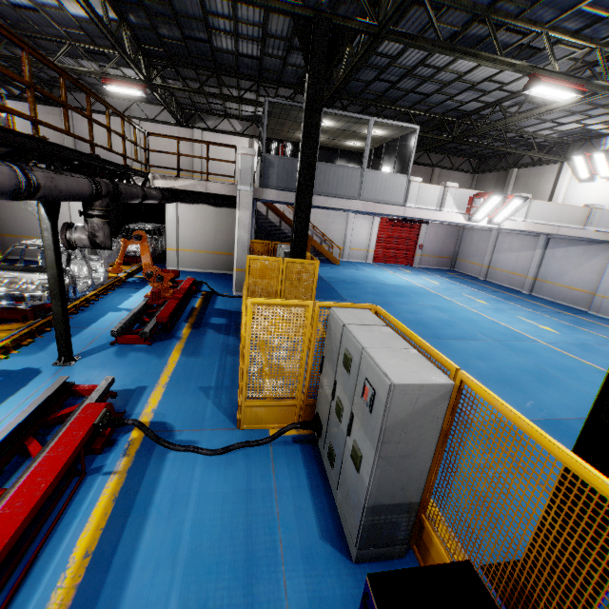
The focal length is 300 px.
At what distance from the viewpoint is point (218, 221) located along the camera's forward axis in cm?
1504

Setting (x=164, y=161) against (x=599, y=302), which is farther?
(x=164, y=161)

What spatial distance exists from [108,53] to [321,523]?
19.0m

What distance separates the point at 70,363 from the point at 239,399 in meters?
3.99

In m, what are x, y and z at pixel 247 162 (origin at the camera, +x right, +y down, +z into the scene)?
(-2.03, -5.10, 10.91)

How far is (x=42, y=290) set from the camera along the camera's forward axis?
7422 millimetres

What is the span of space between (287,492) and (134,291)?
9.95 meters

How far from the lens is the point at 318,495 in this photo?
13.1 feet

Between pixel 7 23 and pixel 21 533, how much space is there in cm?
1795

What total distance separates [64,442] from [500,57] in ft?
42.1

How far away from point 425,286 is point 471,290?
3.05 meters

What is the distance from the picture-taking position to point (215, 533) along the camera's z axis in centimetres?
339

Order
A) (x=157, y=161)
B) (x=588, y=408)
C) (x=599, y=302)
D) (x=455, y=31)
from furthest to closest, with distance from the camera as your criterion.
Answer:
(x=157, y=161) → (x=599, y=302) → (x=455, y=31) → (x=588, y=408)

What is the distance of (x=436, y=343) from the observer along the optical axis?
970cm

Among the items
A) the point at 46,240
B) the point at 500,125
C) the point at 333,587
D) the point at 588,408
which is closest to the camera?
the point at 333,587

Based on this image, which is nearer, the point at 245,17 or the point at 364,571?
the point at 364,571

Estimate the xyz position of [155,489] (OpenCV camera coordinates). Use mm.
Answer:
(-1866, 2318, 3814)

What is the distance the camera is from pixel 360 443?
3.18 meters

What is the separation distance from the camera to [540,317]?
14383mm

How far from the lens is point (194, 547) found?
3230mm

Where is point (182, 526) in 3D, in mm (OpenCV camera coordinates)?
(-1373, 2495, 3420)

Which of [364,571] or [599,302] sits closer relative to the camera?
[364,571]

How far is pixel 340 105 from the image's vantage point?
16406mm
